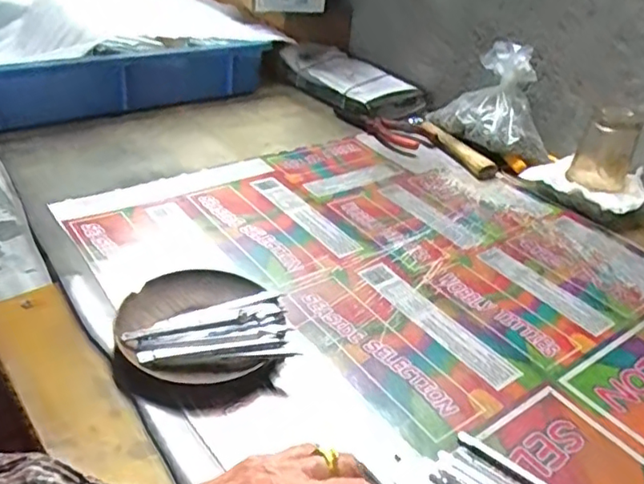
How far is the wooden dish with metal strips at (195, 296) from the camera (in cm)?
42.1
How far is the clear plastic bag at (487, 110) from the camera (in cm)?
70.9
